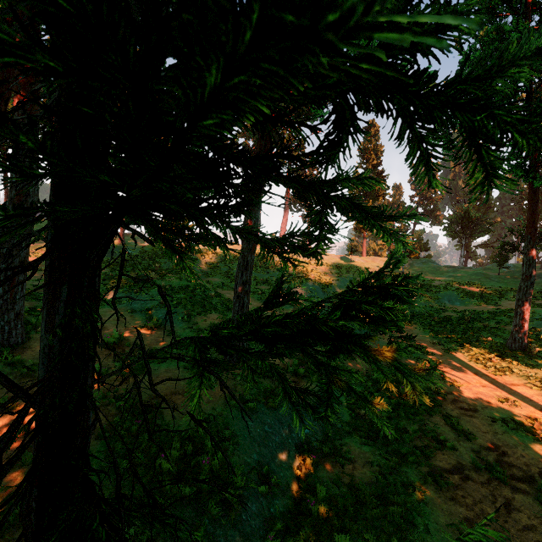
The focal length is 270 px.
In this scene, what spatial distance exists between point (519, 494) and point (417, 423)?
2.50m

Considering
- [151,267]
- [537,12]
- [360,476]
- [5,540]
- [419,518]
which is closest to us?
[5,540]

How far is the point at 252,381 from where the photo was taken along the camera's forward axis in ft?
6.87

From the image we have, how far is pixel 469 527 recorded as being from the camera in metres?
5.39

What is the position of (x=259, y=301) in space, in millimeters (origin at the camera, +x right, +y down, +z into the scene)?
(-873, 2297, 20703)

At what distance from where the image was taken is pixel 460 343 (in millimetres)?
15945

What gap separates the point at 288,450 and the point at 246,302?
14.8 feet

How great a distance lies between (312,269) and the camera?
3016 cm

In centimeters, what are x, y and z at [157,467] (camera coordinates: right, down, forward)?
(-217, 374, 516)

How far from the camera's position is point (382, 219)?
1.42 metres

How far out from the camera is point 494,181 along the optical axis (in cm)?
119

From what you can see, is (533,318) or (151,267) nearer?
(533,318)

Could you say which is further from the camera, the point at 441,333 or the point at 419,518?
the point at 441,333

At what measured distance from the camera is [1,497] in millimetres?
4535

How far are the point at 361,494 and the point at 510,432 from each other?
6.45m

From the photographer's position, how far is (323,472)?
253 inches

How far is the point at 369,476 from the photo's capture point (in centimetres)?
639

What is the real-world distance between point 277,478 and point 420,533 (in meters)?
2.81

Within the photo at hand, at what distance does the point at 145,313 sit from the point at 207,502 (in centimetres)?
1108

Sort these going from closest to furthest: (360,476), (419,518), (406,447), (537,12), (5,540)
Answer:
(5,540) → (419,518) → (360,476) → (406,447) → (537,12)

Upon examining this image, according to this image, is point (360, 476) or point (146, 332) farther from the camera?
point (146, 332)

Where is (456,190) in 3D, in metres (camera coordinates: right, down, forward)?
(48.99, -21.19, 71.75)

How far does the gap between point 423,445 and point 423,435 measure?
0.37 metres
